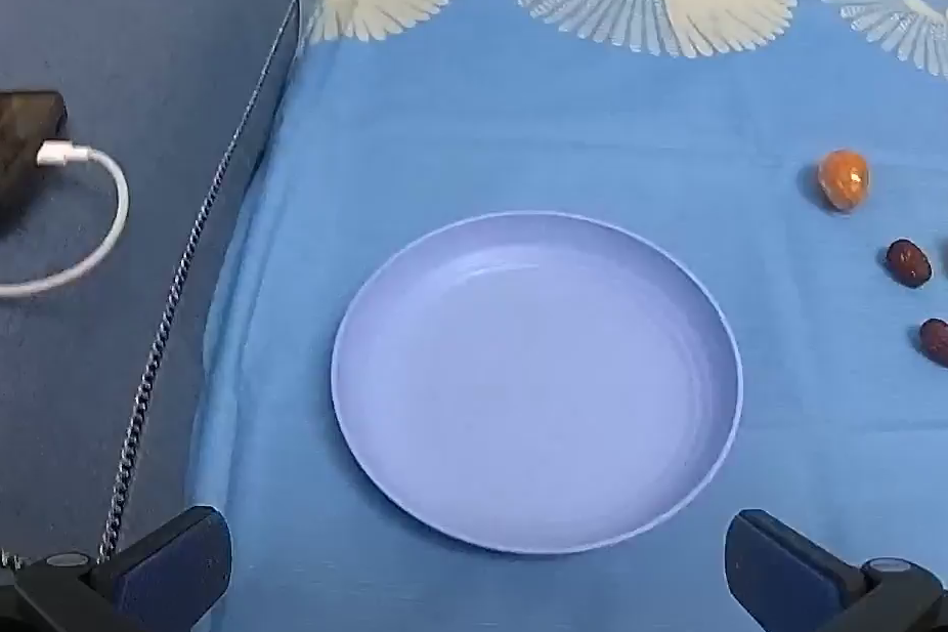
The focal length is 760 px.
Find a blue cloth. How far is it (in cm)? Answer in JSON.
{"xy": [349, 611], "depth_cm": 31.6}
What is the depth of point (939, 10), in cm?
61.9
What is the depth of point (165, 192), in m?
0.368
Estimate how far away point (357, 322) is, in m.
0.388
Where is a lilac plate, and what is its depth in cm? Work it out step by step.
Position in the image: (536, 383)
Edge pixels: (332, 383), (741, 383)
Span in pixels = 741 − 332 = 409 px
Physical span ≈ 20.2 cm
Depth = focal length × physical span ÷ span in pixels = 760 × 20.2 ÷ 409 = 37.5 cm
